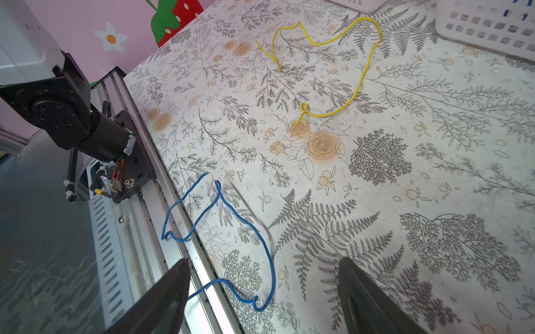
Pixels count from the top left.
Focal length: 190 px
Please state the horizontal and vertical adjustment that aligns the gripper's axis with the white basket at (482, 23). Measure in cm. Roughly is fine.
23 right, 12 up

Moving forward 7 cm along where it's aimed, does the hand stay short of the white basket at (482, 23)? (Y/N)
Y

